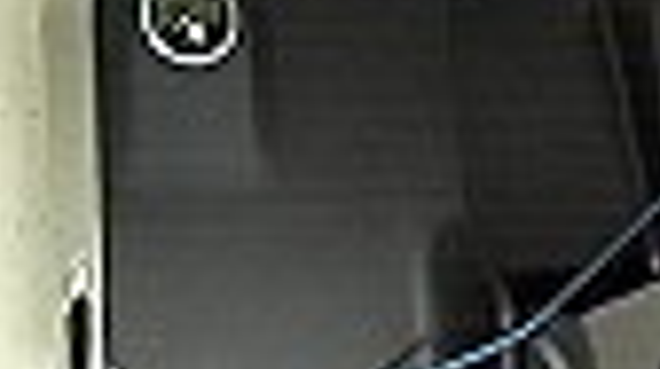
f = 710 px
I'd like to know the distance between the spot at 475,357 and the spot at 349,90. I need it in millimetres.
approximately 184 mm

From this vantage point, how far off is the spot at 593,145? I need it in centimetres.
approximately 55.6 cm

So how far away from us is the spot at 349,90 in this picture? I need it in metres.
approximately 0.455 m

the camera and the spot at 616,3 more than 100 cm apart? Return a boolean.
false

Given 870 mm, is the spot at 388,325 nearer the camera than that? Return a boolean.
true

